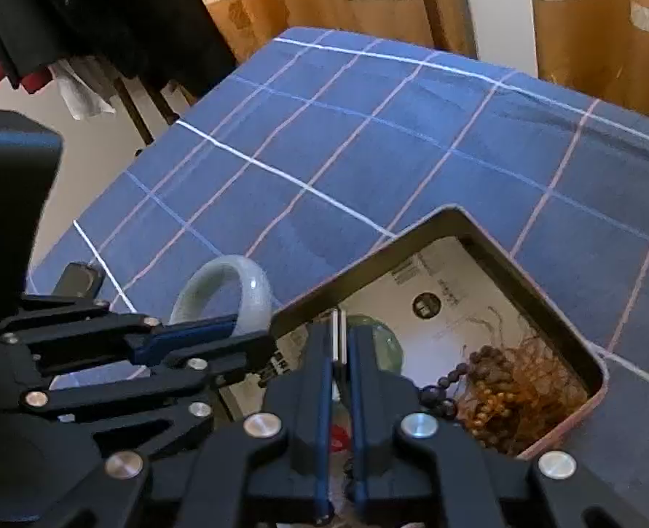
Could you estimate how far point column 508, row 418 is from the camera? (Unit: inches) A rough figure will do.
~8 in
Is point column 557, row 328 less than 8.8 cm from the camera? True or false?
false
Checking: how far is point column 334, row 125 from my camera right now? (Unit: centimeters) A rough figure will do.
~41 cm
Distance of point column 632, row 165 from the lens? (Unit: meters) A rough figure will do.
~0.27 m
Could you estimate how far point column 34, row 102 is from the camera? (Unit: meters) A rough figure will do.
~1.07 m
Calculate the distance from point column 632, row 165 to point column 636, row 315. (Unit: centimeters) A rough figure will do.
~12 cm
